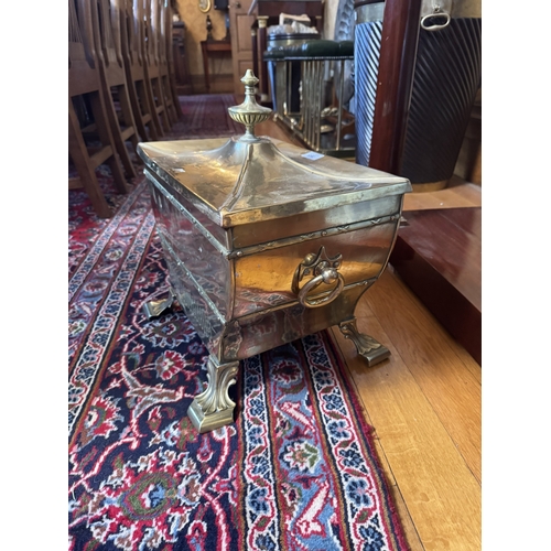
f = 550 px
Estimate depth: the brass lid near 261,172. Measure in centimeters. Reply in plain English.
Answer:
The distance from the camera to the brass lid near 261,172 is 72.0 cm.
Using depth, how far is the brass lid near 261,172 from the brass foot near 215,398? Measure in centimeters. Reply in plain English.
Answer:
Measured point to point, the brass lid near 261,172 and the brass foot near 215,398 are 32.7 cm apart.
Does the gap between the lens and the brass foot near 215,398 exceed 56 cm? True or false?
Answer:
True
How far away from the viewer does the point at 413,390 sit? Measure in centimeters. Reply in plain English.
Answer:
From the viewpoint of this photo, the point at 413,390 is 85.4 cm away.
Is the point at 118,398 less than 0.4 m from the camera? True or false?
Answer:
False
